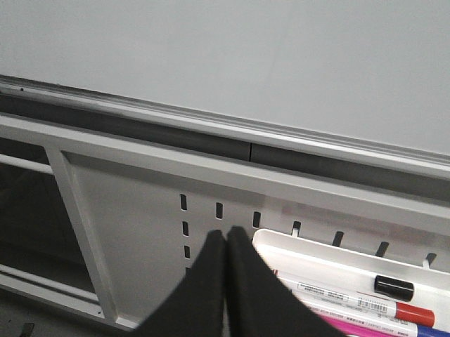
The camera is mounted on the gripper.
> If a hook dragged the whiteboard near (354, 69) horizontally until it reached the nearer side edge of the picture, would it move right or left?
right
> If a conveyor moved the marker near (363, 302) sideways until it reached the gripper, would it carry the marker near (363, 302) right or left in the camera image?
left
